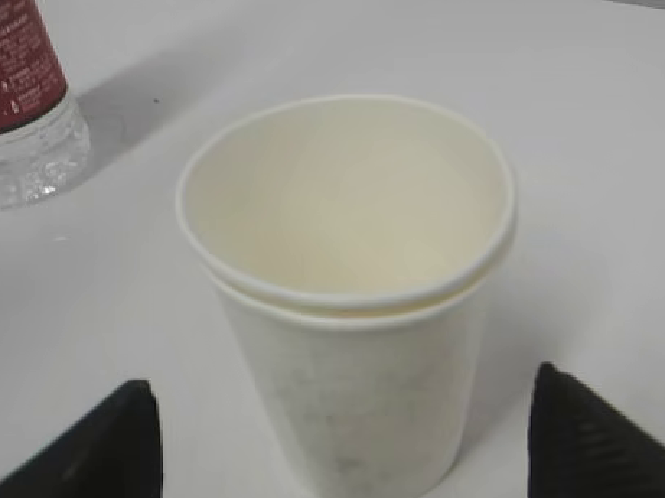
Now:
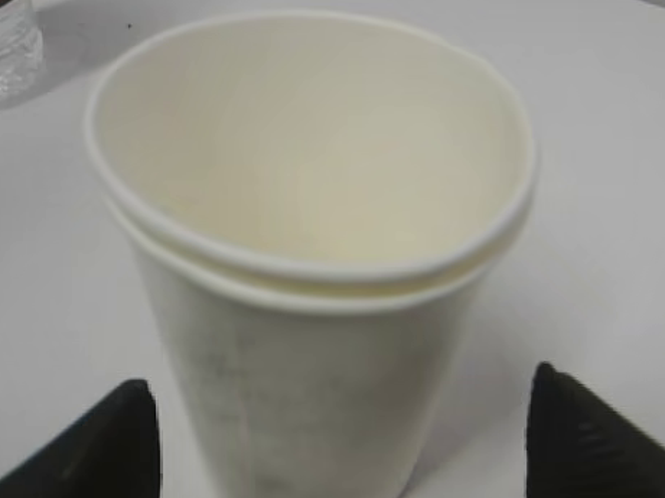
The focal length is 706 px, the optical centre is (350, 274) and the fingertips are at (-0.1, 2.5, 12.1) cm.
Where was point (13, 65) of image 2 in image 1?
[68, 154]
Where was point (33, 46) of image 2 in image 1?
[81, 135]
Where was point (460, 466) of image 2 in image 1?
[500, 434]
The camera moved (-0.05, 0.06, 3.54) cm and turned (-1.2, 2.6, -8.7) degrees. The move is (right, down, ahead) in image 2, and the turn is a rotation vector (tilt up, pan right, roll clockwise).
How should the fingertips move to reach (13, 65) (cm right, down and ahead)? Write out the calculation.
Same point in image 1: (68, 154)
Lens distortion: small
With the camera's turn undone = (68, 154) rotated by (1.2, -2.6, 8.7) degrees = (52, 92)
Disparity in x = 52 - 13 = 39 px
Pixels from centre = 52 - 350 = -298 px
Depth = (focal length · move right - pixels from centre · move ahead) / disparity = (706 · (-0.05) - (-298) · 3.54) / 39 = (-35.3 - (-1054.92)) / 39 = 1019.62 / 39 = 26.1 cm
Right of the camera ≈ -12.3 cm
Down from the camera ≈ -7.7 cm
From the fingertips = (right, down, depth) - fingertips = (-12.3, -7.7, 26.1) - (-0.1, 2.5, 12.1) = (-12.2, -10.2, 14.0) cm
Between the fingers? no
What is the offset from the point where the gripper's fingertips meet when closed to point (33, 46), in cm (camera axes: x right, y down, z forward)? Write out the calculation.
Same point in image 1: (81, 135)
Lens distortion: small
With the camera's turn undone = (81, 135) rotated by (1.2, -2.6, 8.7) degrees = (68, 74)
Disparity in x = 68 - 33 = 35 px
Pixels from centre = 68 - 350 = -282 px
Depth = (focal length · move right - pixels from centre · move ahead) / disparity = (706 · (-0.05) - (-282) · 3.54) / 35 = (-35.3 - (-998.28)) / 35 = 962.98 / 35 = 27.5 cm
Right of the camera ≈ -12.2 cm
Down from the camera ≈ -8.7 cm
From the fingertips = (right, down, depth) - fingertips = (-12.2, -8.7, 27.5) - (-0.1, 2.5, 12.1) = (-12.1, -11.2, 15.4) cm
Between the fingers? no
